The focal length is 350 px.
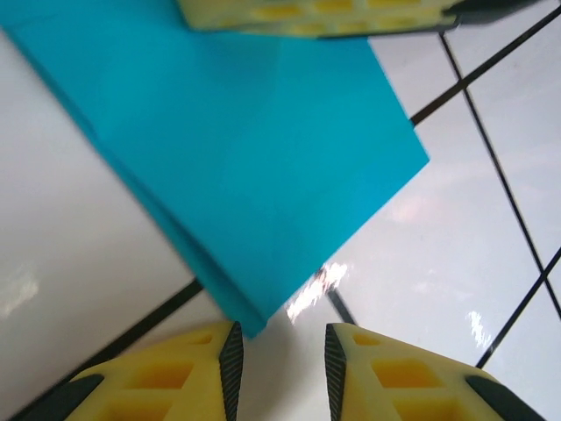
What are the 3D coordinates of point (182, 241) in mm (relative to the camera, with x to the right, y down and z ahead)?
(-25, 8, 90)

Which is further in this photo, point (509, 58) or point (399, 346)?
point (509, 58)

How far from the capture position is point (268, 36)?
0.103m

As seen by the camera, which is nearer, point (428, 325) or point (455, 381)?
point (455, 381)

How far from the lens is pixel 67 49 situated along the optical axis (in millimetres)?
80

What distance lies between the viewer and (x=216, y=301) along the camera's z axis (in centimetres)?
9.4

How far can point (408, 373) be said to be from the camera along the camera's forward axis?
0.228 ft

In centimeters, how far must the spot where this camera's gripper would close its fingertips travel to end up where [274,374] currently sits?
1.5

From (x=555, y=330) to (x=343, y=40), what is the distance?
170mm

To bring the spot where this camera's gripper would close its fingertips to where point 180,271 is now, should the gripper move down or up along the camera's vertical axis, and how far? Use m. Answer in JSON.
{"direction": "up", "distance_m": 0.019}

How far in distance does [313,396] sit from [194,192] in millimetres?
72

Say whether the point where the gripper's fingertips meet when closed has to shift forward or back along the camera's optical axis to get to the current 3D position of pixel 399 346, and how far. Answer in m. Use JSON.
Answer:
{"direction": "back", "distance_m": 0.019}

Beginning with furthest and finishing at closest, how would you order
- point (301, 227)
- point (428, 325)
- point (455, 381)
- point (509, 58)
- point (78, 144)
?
point (509, 58), point (428, 325), point (301, 227), point (78, 144), point (455, 381)

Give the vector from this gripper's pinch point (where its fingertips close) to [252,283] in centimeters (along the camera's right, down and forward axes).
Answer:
(-0.9, -1.4, 0.5)

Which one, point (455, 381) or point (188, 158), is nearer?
point (455, 381)

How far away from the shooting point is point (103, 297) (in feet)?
0.270

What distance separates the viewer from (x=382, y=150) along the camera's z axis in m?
0.122

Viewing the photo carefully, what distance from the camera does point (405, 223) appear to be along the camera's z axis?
12.6 cm

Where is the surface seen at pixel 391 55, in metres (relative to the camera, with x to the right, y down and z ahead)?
(0.041, -0.057, 0.126)

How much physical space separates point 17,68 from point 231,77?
0.164 ft

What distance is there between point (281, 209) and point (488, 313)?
0.107 metres

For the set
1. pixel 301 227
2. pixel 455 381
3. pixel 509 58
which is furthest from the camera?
pixel 509 58

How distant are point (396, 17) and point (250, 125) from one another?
0.045 metres

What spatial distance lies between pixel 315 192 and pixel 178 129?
44 mm

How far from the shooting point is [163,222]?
8.9cm

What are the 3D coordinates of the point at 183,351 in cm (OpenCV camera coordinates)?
(-2.0, 2.9, 7.2)

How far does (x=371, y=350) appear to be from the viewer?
7.2 centimetres
